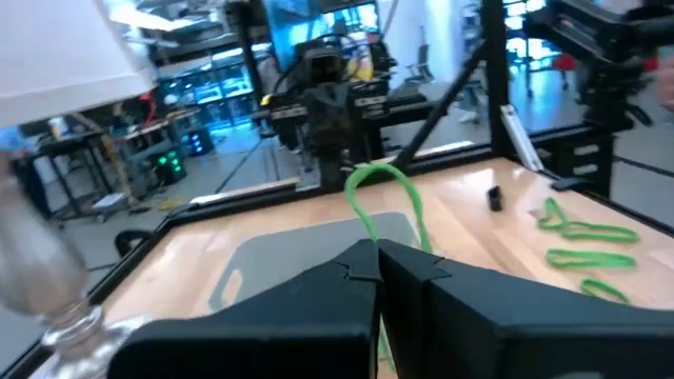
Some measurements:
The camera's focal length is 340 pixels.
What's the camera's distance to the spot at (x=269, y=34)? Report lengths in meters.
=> Around 1.20 meters
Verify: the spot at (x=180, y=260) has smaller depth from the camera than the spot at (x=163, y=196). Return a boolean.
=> True
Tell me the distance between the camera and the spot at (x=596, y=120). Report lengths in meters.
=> Around 0.71 meters
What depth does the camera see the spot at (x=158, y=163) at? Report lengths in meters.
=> Around 3.95 meters
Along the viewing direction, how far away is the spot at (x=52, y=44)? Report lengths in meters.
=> Around 0.21 meters
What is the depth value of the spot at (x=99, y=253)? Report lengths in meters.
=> Around 2.79 meters
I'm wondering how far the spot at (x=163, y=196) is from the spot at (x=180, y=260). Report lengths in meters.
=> Around 3.52 meters
